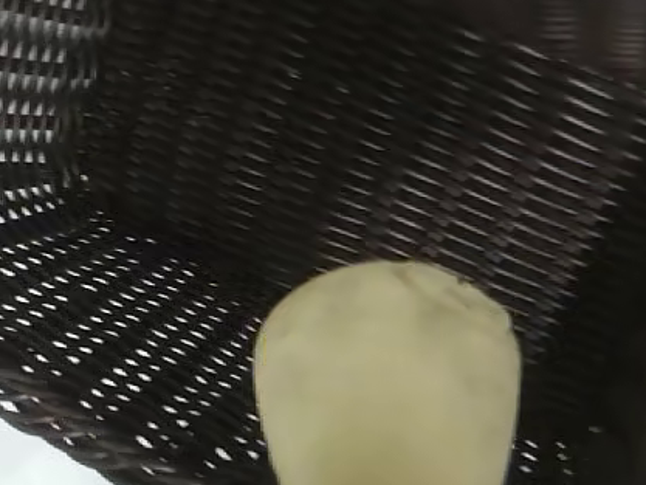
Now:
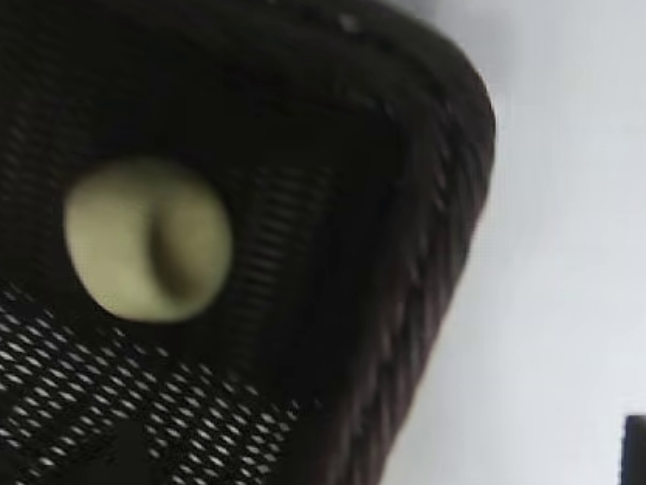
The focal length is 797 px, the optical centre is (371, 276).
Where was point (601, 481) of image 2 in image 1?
out of view
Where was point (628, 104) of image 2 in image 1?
out of view
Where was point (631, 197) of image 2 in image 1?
out of view
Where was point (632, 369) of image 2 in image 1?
out of view
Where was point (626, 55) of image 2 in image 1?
out of view
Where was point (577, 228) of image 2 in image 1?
out of view
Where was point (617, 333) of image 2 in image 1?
out of view
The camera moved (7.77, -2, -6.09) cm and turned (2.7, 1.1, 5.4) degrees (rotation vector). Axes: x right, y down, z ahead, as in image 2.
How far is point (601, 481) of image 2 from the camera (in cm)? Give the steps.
In image 1: out of view, so can't triangulate
Depth by eye ≈ 31.7 cm
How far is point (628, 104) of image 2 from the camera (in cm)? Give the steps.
In image 1: out of view, so can't triangulate
Depth by eye ≈ 29.9 cm
